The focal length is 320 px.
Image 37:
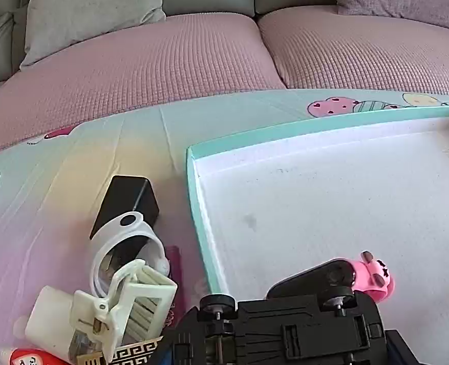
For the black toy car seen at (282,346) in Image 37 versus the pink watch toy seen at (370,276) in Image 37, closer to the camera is the black toy car.
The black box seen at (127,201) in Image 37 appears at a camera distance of 20.4 centimeters.
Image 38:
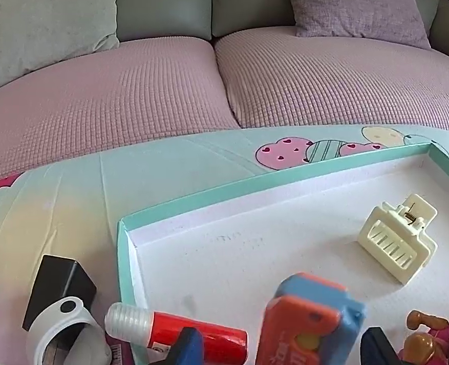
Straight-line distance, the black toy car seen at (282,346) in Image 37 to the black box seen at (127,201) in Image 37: 14.6 centimeters.
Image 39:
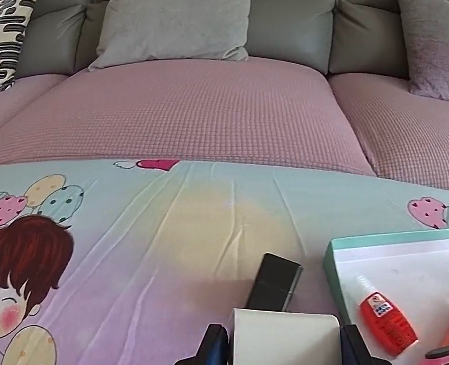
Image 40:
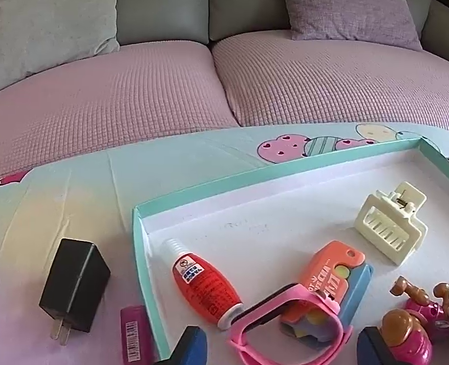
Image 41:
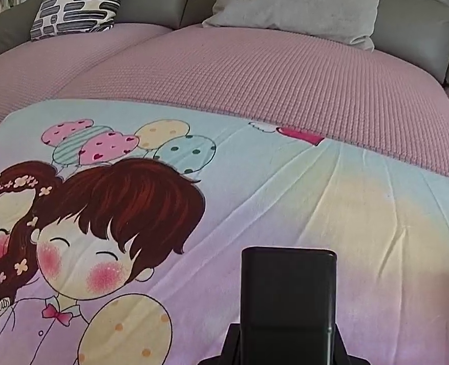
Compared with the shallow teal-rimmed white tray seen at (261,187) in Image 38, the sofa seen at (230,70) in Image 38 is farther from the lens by 36.1 centimeters.
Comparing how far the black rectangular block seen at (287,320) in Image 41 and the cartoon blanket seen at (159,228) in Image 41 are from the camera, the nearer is the black rectangular block.
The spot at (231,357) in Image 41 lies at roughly 8.6 centimeters from the camera.
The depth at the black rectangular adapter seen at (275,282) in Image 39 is 20.5 centimeters.
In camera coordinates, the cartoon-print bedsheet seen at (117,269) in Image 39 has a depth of 25.6 centimeters.
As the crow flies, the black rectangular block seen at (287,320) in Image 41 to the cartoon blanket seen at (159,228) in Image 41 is 16.4 centimeters.
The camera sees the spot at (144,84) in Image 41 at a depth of 46.5 centimeters.
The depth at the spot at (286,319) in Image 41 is 8.1 centimeters.
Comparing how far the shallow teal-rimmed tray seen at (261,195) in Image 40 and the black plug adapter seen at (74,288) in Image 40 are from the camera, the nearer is the black plug adapter.
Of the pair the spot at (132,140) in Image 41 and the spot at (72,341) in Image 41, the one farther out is the spot at (132,140) in Image 41.
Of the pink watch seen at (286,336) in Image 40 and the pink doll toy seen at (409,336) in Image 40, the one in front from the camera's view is the pink doll toy.
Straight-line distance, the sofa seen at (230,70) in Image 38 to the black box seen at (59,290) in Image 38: 52.6 centimeters.
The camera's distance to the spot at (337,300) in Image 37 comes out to 9.8 centimeters.
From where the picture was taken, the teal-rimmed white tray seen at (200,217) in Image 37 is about 19.9 centimeters away.
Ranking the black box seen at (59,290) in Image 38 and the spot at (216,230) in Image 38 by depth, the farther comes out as the spot at (216,230) in Image 38.
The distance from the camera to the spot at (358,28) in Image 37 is 54.5 centimeters.
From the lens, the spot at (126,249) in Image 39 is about 27.3 centimeters away.
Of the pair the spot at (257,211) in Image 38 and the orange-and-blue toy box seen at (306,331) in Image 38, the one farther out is the spot at (257,211) in Image 38.
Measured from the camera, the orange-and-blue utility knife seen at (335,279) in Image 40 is 17.5 centimeters away.
